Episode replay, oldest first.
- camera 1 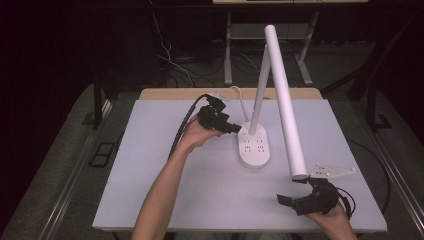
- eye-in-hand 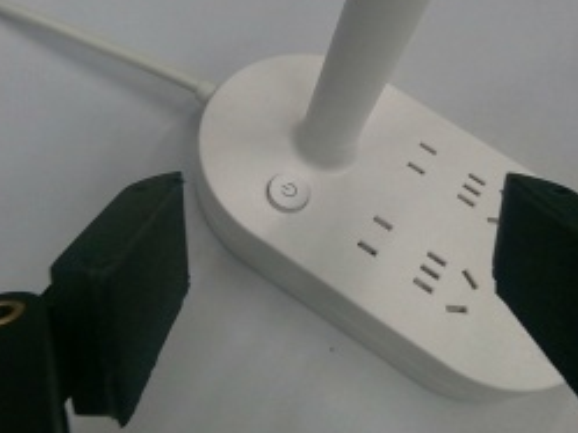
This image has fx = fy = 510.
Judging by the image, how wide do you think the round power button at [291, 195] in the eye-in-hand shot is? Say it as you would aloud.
Sixteen millimetres.
